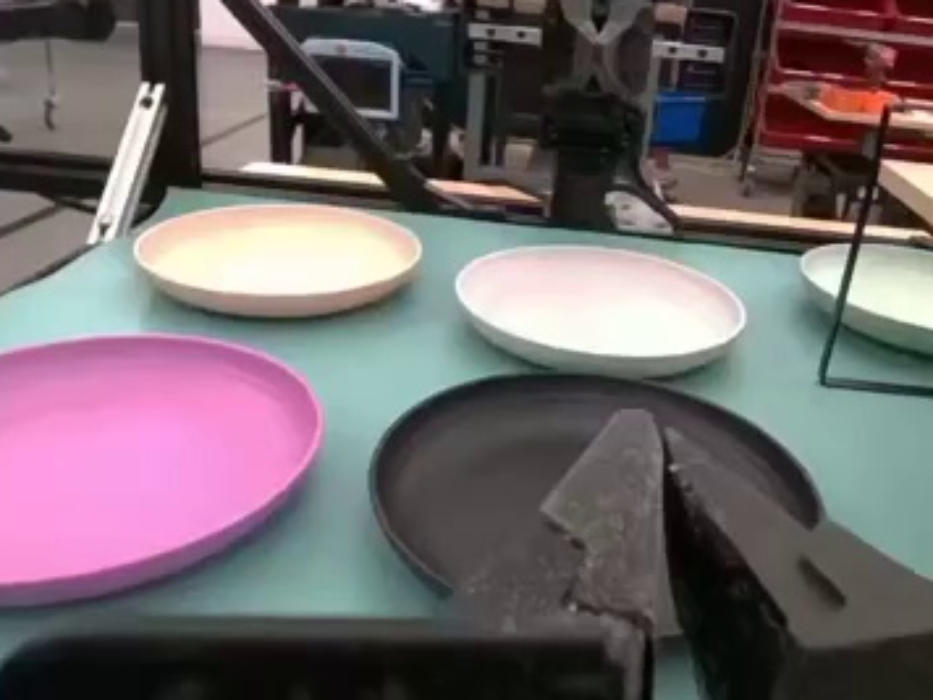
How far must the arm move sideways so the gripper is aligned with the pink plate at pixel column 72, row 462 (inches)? Left 9.2 in.
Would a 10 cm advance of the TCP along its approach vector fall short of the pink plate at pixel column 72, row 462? Yes.
